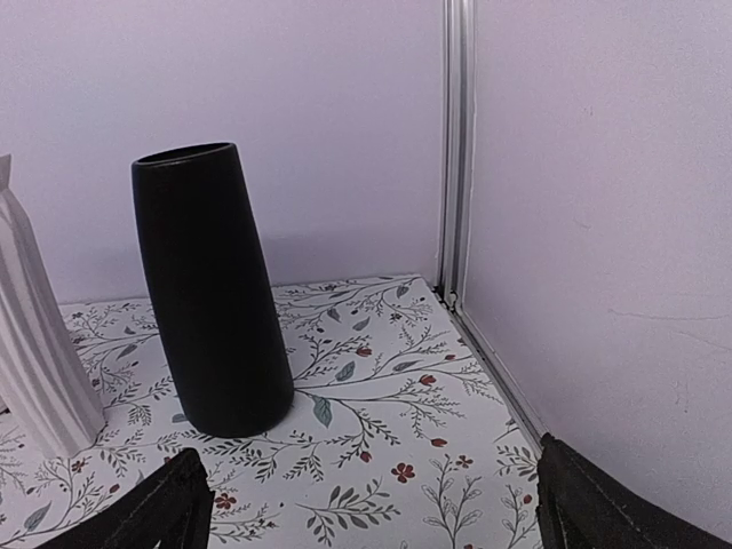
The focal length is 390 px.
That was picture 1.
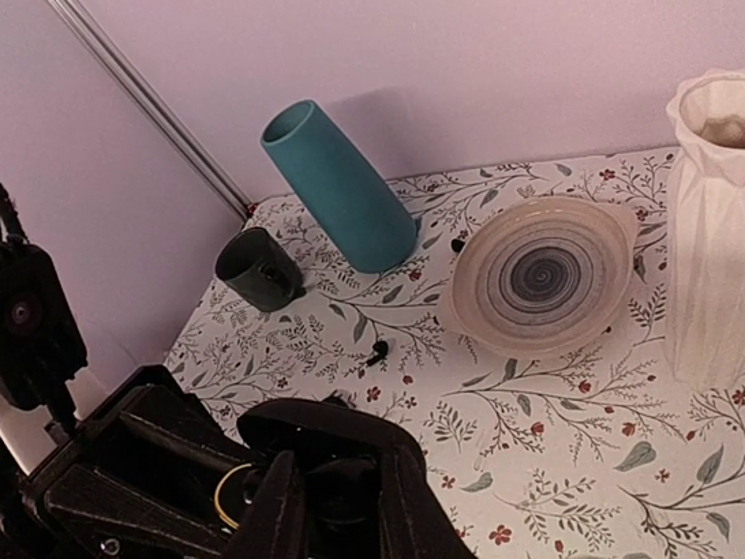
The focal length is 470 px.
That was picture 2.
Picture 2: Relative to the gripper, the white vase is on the right.
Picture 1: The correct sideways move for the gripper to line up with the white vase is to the left.
